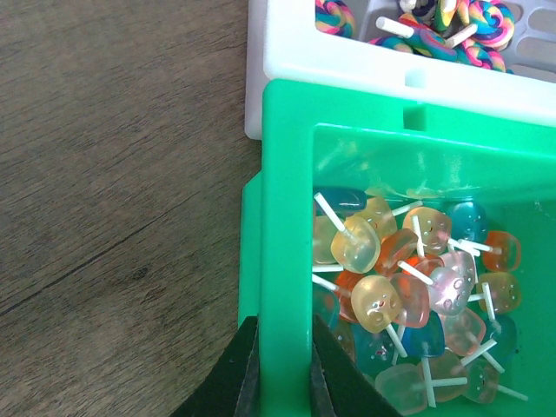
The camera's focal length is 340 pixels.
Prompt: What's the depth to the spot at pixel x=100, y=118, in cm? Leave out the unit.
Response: 12.8

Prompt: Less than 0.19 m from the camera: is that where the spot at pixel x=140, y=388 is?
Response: Yep.

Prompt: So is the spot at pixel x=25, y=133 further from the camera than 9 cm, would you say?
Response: Yep.

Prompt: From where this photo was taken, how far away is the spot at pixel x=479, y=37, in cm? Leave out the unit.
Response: 15.0

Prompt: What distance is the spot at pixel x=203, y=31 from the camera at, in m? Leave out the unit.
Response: 0.145

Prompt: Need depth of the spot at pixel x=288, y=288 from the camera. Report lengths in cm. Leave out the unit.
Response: 6.9

